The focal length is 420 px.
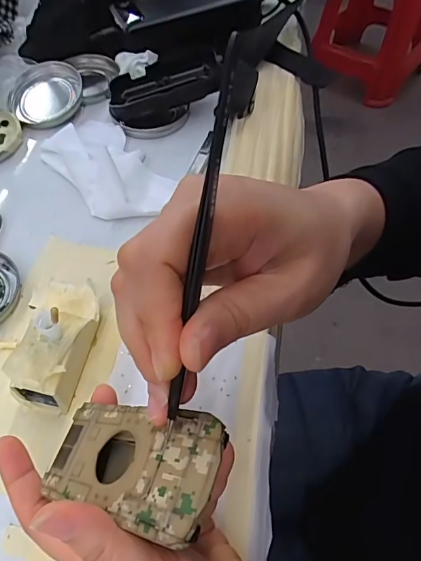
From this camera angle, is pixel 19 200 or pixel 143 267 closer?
pixel 143 267

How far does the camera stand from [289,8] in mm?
517

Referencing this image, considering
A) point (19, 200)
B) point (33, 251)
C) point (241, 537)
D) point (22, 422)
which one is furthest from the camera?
point (19, 200)

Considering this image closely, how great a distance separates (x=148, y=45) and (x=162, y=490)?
45.4cm

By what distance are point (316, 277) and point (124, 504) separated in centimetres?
11.7

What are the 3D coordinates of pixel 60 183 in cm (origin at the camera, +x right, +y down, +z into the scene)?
(-13.6, -8.6, 38.0)

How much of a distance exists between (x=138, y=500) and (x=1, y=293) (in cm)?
22.3

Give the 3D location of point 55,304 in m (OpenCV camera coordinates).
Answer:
(-0.103, 0.016, 0.270)

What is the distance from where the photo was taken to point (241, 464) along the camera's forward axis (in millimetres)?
248

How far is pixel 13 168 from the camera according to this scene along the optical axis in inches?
15.52

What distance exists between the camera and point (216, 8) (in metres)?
0.479

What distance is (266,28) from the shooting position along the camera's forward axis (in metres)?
0.501

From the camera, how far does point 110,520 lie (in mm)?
148

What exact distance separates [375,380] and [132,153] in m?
0.336

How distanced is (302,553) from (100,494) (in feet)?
0.909

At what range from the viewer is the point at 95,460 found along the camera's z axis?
0.588 ft

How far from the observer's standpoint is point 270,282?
0.160 meters

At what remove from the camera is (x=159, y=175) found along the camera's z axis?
1.294 feet

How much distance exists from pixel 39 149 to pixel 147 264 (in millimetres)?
332

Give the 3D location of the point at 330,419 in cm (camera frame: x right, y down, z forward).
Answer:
(11.4, 13.5, 40.6)

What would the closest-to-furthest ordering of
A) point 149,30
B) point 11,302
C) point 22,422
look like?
point 22,422, point 11,302, point 149,30

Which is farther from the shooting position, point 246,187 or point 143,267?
point 246,187
